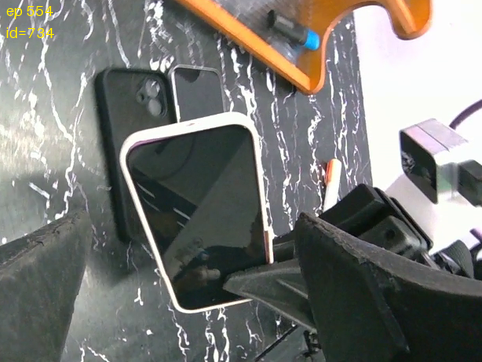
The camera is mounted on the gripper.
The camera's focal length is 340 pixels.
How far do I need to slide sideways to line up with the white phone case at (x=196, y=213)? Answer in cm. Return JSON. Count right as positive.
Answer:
{"right_cm": 0.2}
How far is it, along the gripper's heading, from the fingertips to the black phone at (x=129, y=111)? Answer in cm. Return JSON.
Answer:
{"value_cm": 15.4}
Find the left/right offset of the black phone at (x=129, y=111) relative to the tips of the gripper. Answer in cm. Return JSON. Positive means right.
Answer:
{"right_cm": -5.7}
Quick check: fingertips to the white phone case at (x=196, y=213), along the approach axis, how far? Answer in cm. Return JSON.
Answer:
{"value_cm": 3.0}
